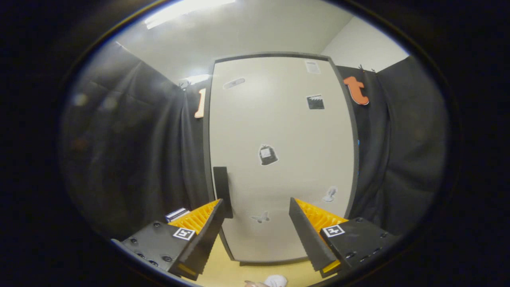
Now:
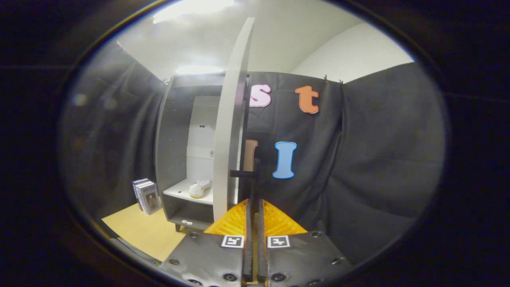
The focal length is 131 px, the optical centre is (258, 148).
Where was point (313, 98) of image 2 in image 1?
[360, 88]
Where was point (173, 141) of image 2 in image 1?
hidden
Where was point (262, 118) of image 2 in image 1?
hidden
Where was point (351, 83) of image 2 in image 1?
[385, 71]
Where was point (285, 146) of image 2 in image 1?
hidden
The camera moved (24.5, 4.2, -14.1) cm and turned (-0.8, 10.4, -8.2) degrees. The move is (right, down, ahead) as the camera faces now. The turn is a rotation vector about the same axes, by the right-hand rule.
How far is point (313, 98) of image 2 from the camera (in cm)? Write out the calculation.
In image 1: (360, 88)
Lens distortion: too large to triangulate
Depth by eye ~ 87.3 cm
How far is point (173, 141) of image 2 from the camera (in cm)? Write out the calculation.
In image 1: hidden, so can't triangulate
Depth by eye ~ 56.0 cm
